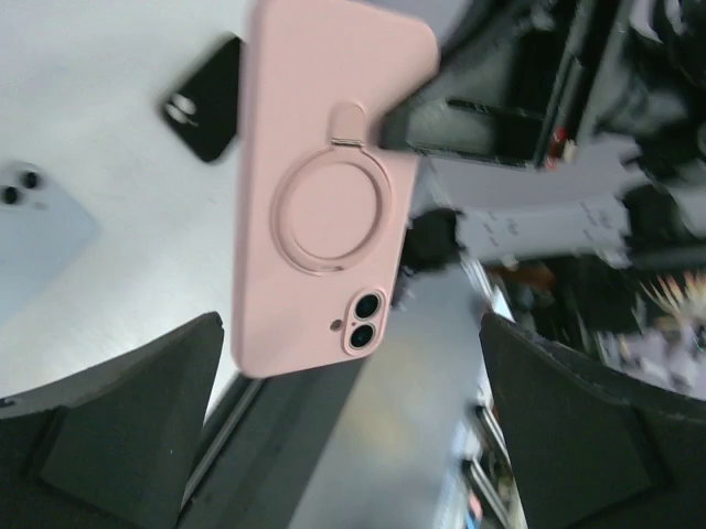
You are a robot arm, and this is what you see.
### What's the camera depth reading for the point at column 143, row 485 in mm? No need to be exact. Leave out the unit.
94

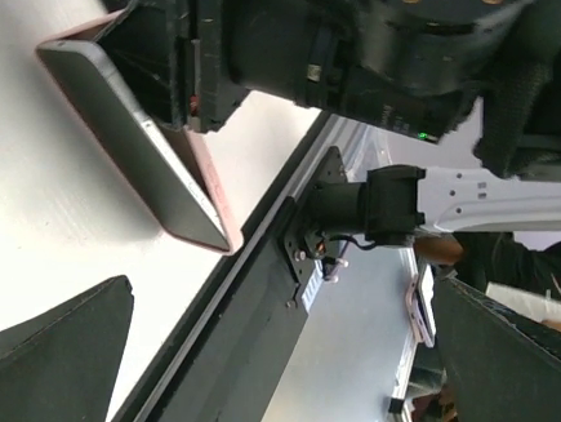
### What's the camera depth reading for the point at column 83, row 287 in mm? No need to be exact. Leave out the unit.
319

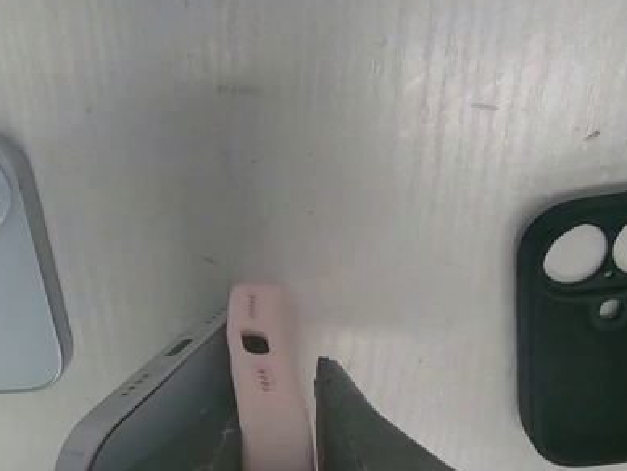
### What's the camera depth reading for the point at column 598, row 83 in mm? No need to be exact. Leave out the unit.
150

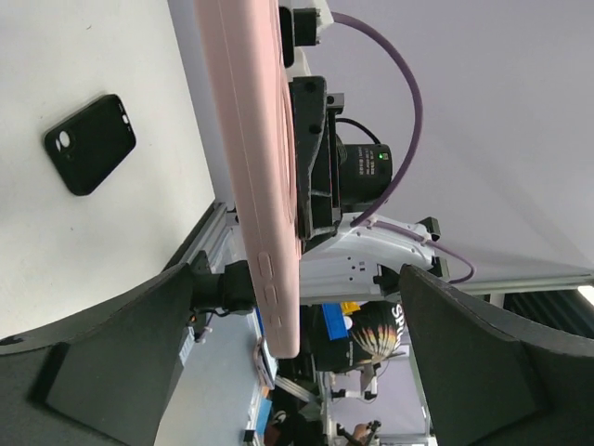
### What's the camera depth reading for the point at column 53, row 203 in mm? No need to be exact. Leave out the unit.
369

